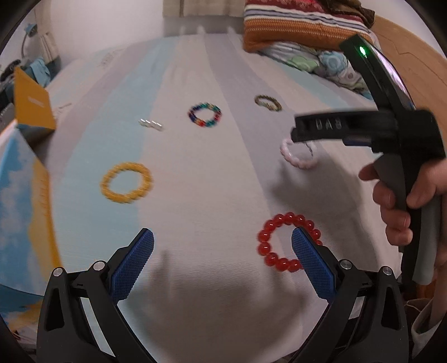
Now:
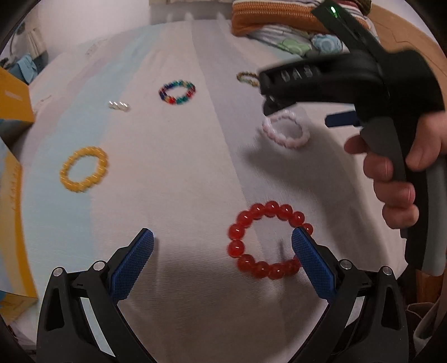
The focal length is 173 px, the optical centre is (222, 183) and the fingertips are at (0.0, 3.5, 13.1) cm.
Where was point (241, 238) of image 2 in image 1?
[268, 240]
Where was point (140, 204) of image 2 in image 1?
[186, 214]
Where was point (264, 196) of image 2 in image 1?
[283, 208]
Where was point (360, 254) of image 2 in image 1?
[360, 255]
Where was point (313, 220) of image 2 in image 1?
[321, 227]
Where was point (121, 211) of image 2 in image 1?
[169, 221]
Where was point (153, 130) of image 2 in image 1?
[190, 151]
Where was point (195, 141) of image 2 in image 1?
[228, 162]
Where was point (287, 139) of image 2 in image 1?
[301, 161]
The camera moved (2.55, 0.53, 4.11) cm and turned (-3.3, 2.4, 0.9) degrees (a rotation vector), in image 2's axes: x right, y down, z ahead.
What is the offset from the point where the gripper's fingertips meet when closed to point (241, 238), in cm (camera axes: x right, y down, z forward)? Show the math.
In image 1: (268, 240)
Lens distortion: too large to triangulate
Depth ~ 12.9 cm
Right of the camera = (x - centre x) * depth / focal length = (241 - 222) * 12.9 / 173 = 1.4 cm
Down from the camera = (y - centre y) * depth / focal length = (238 - 183) * 12.9 / 173 = 4.1 cm
Offset = (right, down, depth) - fingertips = (1.4, 4.1, 12.9) - (0.0, 3.5, 13.1) = (1.4, 0.6, -0.2) cm
Would the fingertips close on that exact spot? yes
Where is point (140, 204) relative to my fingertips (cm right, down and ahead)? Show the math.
In image 1: (186, 214)
Lens distortion: too large to triangulate
Depth ~ 13.6 cm
Right of the camera ~ -7.0 cm
Down from the camera ~ 1.8 cm
Offset = (right, down, depth) - fingertips = (-7.0, 1.8, 13.6) - (0.0, 3.5, 13.1) = (-7.0, -1.7, 0.5) cm
Would the fingertips close on that exact spot? no
